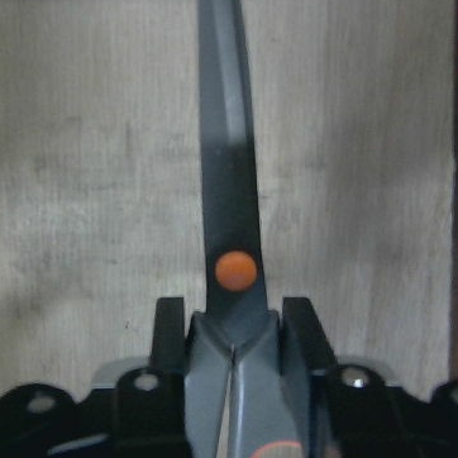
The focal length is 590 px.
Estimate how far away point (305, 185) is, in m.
0.21
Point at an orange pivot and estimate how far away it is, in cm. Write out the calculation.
Location: (235, 272)
Opposite edges: (215, 271), (257, 271)
Span in the image = 257 − 215 = 42 px
Physical span ≈ 1.0 cm
Depth = focal length × physical span ÷ span in the image = 590 × 1.0 ÷ 42 = 14.0 cm
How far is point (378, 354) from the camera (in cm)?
22.9
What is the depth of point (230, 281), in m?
0.14
